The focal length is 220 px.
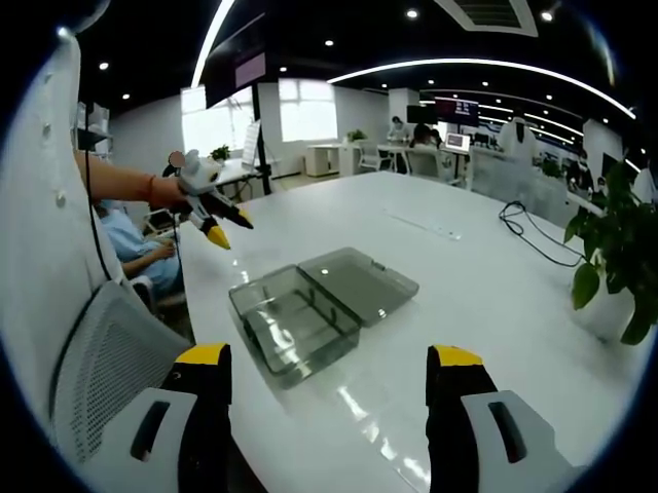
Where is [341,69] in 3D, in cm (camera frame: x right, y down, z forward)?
(30.0, -456.8, 404.1)

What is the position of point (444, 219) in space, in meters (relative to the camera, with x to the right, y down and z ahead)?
(0.348, -0.097, 0.591)

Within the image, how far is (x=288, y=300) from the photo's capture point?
1.096ft

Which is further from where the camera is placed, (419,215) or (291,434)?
(419,215)

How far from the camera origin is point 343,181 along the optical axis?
3.488 feet

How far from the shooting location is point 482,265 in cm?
37.5

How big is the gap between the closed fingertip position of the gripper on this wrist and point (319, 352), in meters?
0.087

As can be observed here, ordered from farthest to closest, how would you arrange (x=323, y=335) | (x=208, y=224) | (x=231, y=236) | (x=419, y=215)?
(x=419, y=215), (x=231, y=236), (x=208, y=224), (x=323, y=335)

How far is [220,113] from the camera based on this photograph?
3.739 m

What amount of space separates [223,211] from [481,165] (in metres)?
1.758

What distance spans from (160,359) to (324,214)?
57.1cm

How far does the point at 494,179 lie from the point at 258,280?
174.6 cm

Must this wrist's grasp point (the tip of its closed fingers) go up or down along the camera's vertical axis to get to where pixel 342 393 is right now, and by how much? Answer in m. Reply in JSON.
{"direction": "down", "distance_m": 0.093}

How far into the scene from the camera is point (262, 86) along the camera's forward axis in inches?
154.41

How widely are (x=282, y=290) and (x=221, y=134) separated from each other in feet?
16.686

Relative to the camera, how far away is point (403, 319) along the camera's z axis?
0.285 m

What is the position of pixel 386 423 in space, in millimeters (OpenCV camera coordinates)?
(56, 173, 161)

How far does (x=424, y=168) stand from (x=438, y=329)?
6.846ft

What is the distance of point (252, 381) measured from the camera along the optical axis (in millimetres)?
210

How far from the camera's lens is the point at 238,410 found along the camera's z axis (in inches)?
6.88

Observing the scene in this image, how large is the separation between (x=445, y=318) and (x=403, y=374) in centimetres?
11.5

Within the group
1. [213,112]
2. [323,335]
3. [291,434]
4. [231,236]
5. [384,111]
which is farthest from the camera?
[384,111]

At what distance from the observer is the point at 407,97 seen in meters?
4.380

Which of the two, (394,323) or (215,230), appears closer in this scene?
(394,323)

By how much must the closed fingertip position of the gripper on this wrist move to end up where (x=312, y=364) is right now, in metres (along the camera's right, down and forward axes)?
(-0.023, 0.056, 0.079)

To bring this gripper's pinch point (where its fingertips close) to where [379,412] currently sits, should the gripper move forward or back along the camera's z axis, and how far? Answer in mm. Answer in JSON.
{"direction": "forward", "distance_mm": 49}

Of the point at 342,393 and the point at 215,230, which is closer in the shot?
the point at 342,393
